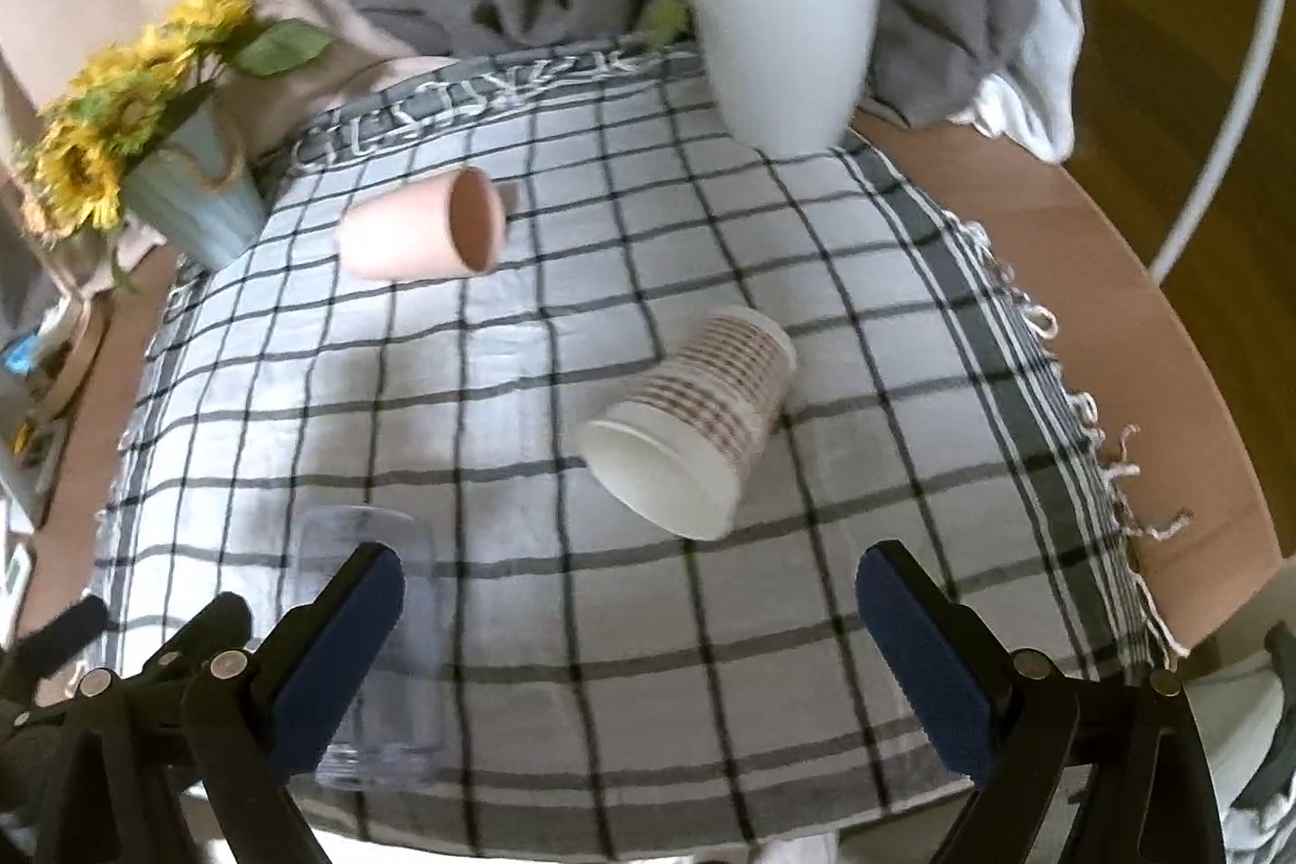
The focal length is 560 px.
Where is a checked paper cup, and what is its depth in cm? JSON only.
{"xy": [678, 445], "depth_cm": 20.3}
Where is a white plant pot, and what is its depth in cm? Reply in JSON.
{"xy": [783, 42], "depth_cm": 30.4}
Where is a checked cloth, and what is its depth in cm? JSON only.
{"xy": [643, 689], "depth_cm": 21.3}
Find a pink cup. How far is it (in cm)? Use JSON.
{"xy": [442, 225], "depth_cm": 31.0}
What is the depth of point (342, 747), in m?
0.21
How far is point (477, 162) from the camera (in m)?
0.45
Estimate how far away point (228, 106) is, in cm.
40.5
